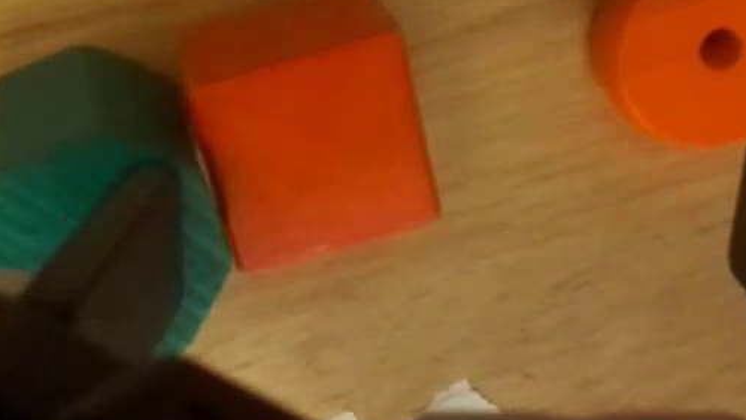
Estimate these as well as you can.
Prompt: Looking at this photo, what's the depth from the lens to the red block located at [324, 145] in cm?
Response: 15.7 cm

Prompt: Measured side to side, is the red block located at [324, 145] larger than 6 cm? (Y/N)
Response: N

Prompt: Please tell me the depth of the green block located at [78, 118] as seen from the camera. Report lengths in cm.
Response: 15.4 cm

